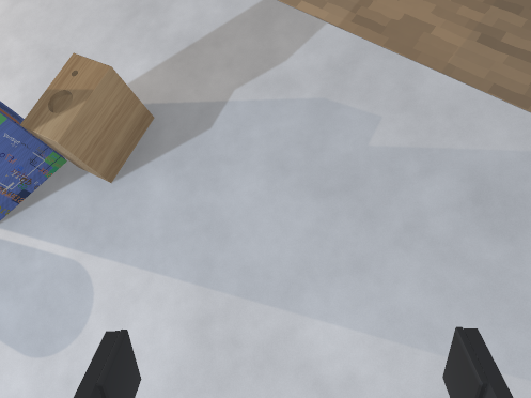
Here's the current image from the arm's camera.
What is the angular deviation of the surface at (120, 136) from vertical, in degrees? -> 0
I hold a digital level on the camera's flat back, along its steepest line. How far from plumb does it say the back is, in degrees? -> 62
